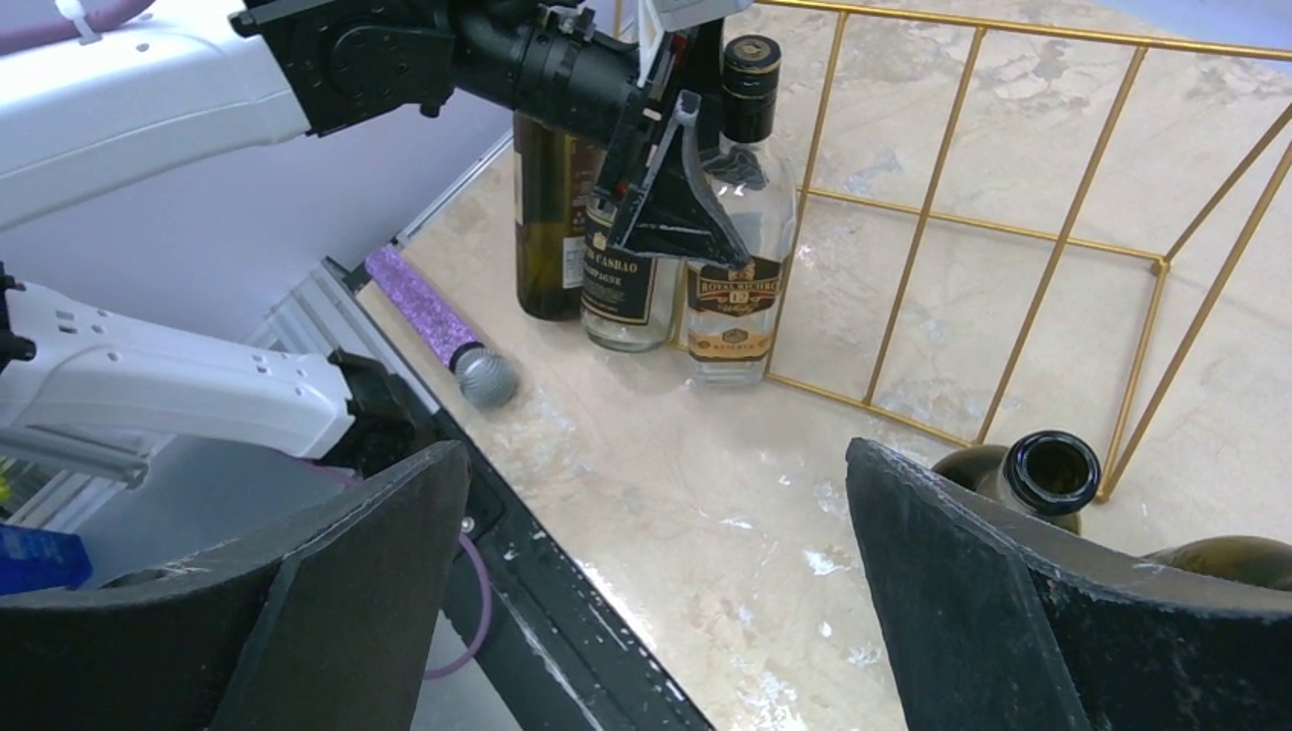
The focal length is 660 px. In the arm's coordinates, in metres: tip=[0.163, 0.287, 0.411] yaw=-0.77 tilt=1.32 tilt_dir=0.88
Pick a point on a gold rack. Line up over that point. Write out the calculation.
Gold rack: at (1141, 44)
Where the gripper would land: (806, 654)
Error right in the image ≈ 0.231 m
Error up in the image ≈ 0.283 m
Image right, in the arm's axes = (cos(yaw), sin(yaw)) = (cos(-0.77), sin(-0.77)) = (0.718, -0.696)
Image up, in the arm's axes = (-sin(yaw), cos(yaw)) = (0.696, 0.718)
Move = error right × image right + error up × image up = 0.231 × (0.718, -0.696) + 0.283 × (0.696, 0.718) = (0.363, 0.042) m
Goal = tip + move = (0.163, 0.287) + (0.363, 0.042) = (0.526, 0.329) m
Length of the move = √(0.363² + 0.042²) = 0.365 m
Lined up before the move (within 0.02 m)? 0.365 ≥ 0.02, so no
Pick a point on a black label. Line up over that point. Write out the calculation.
Black label: at (616, 273)
Where the gripper would land: (806, 654)
Error right in the image ≈ -0.108 m
Error up in the image ≈ 0.268 m
Image right, in the arm's axes = (cos(yaw), sin(yaw)) = (cos(-0.77), sin(-0.77)) = (0.718, -0.696)
Image up, in the arm's axes = (-sin(yaw), cos(yaw)) = (0.696, 0.718)
Move = error right × image right + error up × image up = -0.108 × (0.718, -0.696) + 0.268 × (0.696, 0.718) = (0.109, 0.268) m
Goal = tip + move = (0.163, 0.287) + (0.109, 0.268) = (0.272, 0.555) m
Length of the move = √(0.109² + 0.268²) = 0.289 m
Lined up before the move (within 0.02 m)? 0.289 ≥ 0.02, so no
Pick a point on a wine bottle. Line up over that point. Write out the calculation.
Wine bottle: at (558, 160)
Where the gripper would land: (806, 654)
Error right in the image ≈ -0.140 m
Error up in the image ≈ 0.347 m
Image right, in the arm's axes = (cos(yaw), sin(yaw)) = (cos(-0.77), sin(-0.77)) = (0.718, -0.696)
Image up, in the arm's axes = (-sin(yaw), cos(yaw)) = (0.696, 0.718)
Move = error right × image right + error up × image up = -0.140 × (0.718, -0.696) + 0.347 × (0.696, 0.718) = (0.141, 0.347) m
Goal = tip + move = (0.163, 0.287) + (0.141, 0.347) = (0.304, 0.634) m
Length of the move = √(0.141² + 0.347²) = 0.375 m
Lined up before the move (within 0.02 m)? 0.375 ≥ 0.02, so no
